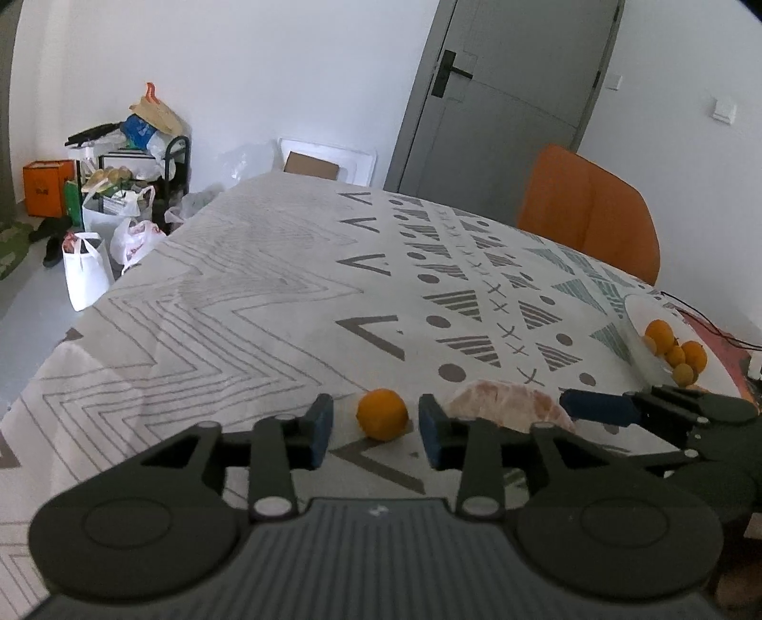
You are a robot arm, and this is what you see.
> If I drew a straight line from the cluttered rack near [119, 191] to the orange chair near [591, 210], how long would it be? Answer in centimeters. Round it. Spell it out.
one hundred seventy-five centimetres
> From the small orange fruit near [382, 413], how far is the grey door near [500, 96]? Answer in centimeters. Round it. Spell it out.
one hundred sixty-nine centimetres
> farther from camera: the orange chair near [591, 210] or the grey door near [500, 96]?
the grey door
